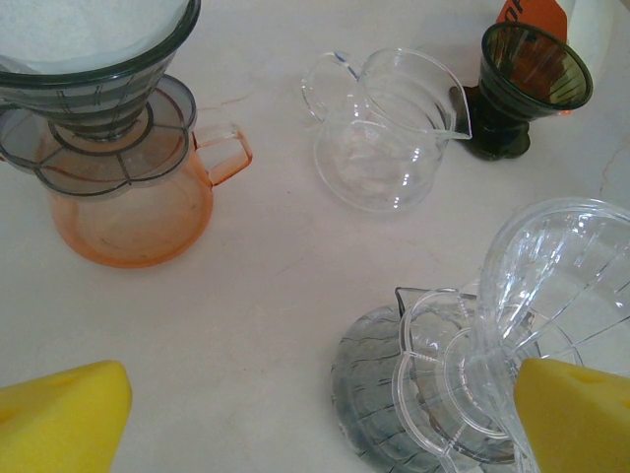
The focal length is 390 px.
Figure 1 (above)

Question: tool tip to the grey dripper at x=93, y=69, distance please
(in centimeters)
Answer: 12.3 cm.

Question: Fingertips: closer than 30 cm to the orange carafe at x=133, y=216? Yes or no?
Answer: Yes.

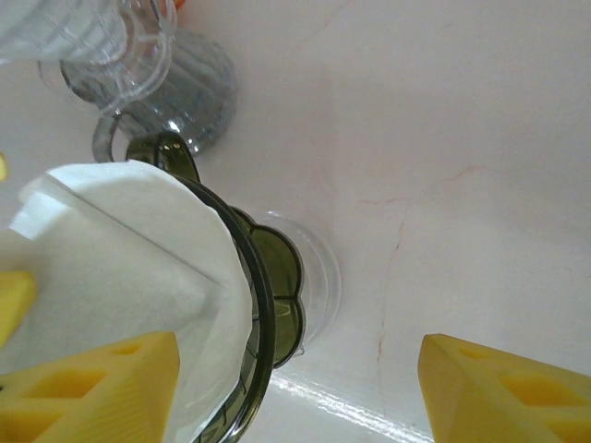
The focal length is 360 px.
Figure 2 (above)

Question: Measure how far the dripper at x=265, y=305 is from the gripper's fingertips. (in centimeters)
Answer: 2.2 cm.

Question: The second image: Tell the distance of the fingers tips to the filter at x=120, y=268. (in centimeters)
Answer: 7.7 cm.

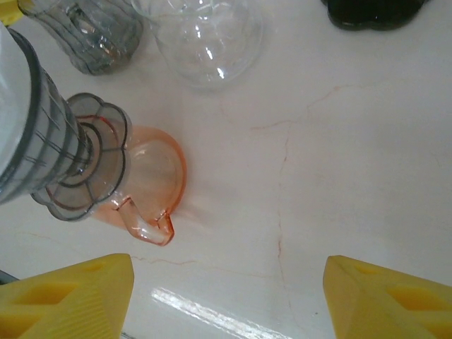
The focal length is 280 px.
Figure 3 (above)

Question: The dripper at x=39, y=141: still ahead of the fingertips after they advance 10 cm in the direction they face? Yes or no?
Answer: No.

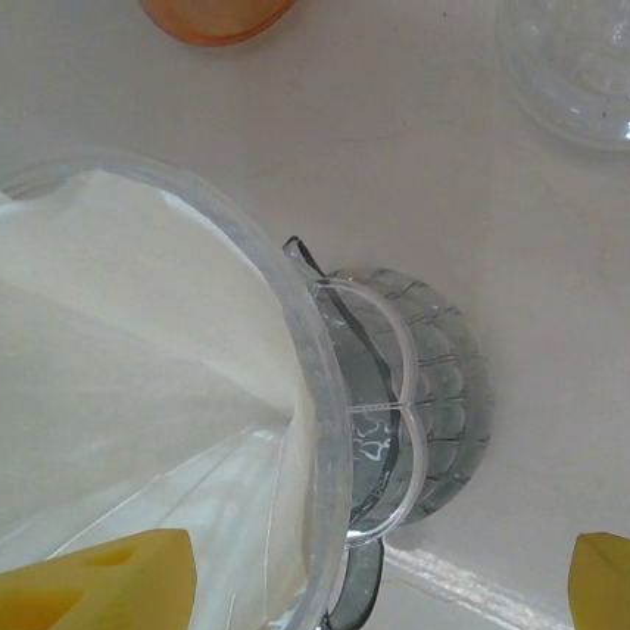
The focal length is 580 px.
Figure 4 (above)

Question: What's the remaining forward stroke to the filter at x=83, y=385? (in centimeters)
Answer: 4.6 cm.

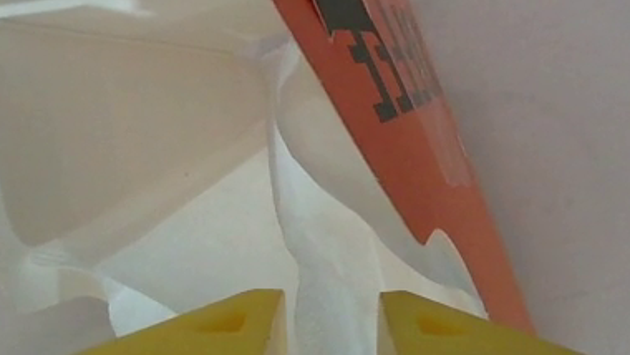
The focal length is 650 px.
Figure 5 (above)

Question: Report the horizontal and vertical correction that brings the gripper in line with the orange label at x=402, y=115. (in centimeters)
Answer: 1.2 cm right / 1.7 cm up.

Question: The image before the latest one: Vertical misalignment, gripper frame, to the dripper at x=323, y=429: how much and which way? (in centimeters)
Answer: 2.3 cm up.

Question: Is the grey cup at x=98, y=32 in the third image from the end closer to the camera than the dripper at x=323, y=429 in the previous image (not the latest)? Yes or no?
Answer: No.

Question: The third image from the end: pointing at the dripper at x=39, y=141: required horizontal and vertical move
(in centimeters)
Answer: 8.8 cm left / 2.7 cm up.

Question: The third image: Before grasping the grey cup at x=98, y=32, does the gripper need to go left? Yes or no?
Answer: Yes.

